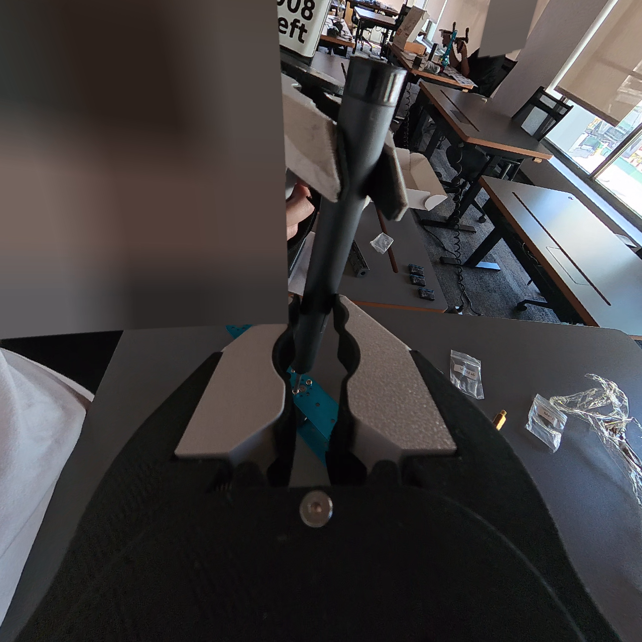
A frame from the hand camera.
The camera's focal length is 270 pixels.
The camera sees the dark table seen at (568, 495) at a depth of 28.2 centimeters.
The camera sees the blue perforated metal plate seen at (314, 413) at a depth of 20.8 centimeters.
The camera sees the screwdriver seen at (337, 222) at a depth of 10.4 centimeters.
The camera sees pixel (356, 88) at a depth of 7.7 centimeters.
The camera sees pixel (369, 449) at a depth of 6.9 centimeters.
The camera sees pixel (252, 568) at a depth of 4.3 centimeters.
